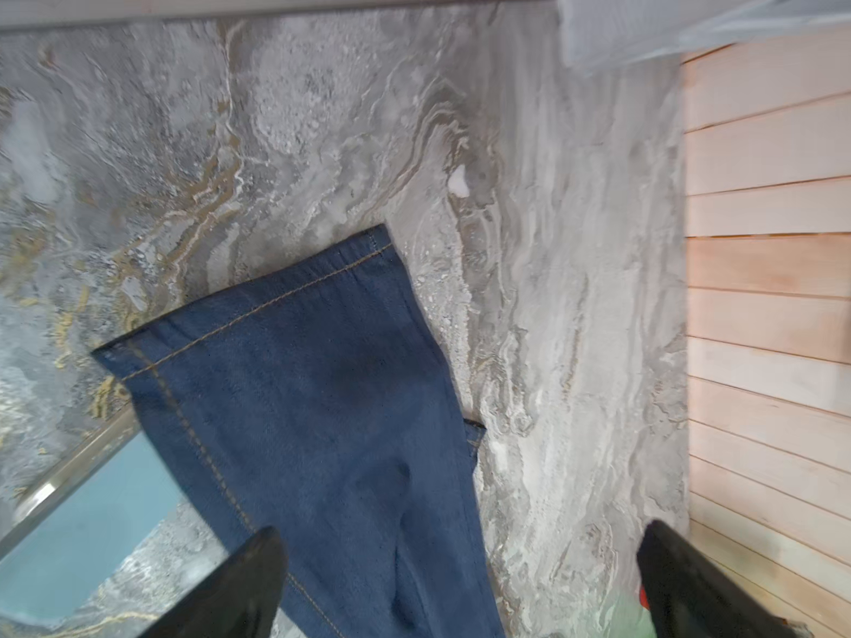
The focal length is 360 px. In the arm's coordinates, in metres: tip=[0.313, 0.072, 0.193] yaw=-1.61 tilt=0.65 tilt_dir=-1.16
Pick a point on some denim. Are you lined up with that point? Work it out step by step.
Denim: at (357, 459)
Going straight down, the gripper lands at: (309, 367)
Error right in the picture: about 0.020 m
Error up in the picture: about -0.056 m
Picture right, in the arm's axes = (cos(yaw), sin(yaw)) = (cos(-1.61), sin(-1.61)) = (-0.039, -0.999)
Picture up, in the arm's axes = (-sin(yaw), cos(yaw)) = (0.999, -0.039)
Move = error right * picture right + error up * picture up = 0.020 * (-0.039, -0.999) + (-0.056) * (0.999, -0.039) = (-0.057, -0.018) m
Goal = tip + move = (0.313, 0.072) + (-0.057, -0.018) = (0.256, 0.054) m
Distance to move = sqrt((-0.057)^2 + (-0.018)^2) = 0.060 m
Lined up (within 0.02 m)? 0.060 >= 0.02, so no
